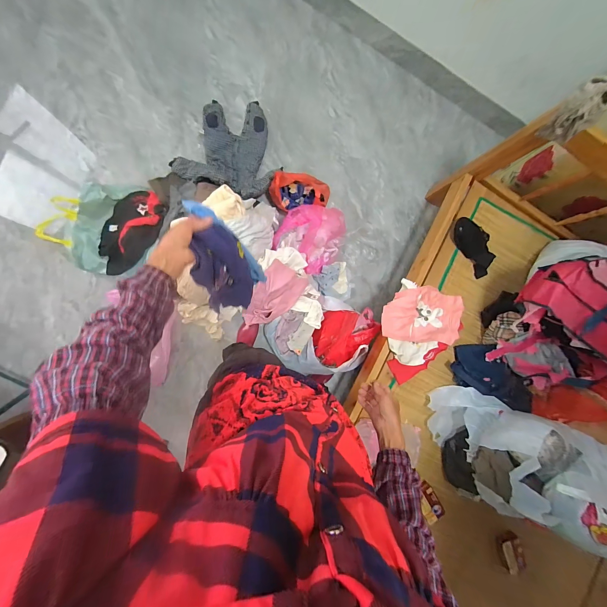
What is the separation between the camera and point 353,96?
1.243 metres

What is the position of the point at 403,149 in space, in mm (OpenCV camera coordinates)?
(465, -717, 1282)

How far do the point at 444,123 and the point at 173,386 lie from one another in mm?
1716

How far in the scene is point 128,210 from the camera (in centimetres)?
107.6

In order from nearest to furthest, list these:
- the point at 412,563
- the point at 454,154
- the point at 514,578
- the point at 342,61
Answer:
the point at 412,563 < the point at 514,578 < the point at 342,61 < the point at 454,154

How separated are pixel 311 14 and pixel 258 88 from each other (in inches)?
14.12

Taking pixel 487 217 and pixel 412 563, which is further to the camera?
pixel 487 217

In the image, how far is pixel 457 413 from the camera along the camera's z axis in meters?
1.009

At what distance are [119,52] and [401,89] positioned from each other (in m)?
1.179

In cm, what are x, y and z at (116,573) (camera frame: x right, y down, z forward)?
(-9.6, 13.9, 14.2)

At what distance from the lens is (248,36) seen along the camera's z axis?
1174 millimetres

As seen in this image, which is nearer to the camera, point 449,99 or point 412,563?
point 412,563

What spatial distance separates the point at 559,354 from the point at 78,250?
1.758 meters

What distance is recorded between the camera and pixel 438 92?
52.85 inches

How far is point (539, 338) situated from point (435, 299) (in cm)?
33.7

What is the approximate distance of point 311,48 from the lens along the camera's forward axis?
1.206m

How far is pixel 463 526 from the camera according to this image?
1111 millimetres

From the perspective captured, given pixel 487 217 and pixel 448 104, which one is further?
pixel 448 104

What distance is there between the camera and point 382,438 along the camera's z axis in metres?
0.521

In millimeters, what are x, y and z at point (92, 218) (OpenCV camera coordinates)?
(-811, -327, 1056)

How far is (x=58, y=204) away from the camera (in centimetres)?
100.9

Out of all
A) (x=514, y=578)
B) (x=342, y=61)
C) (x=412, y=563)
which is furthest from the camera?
(x=342, y=61)

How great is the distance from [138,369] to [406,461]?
447mm
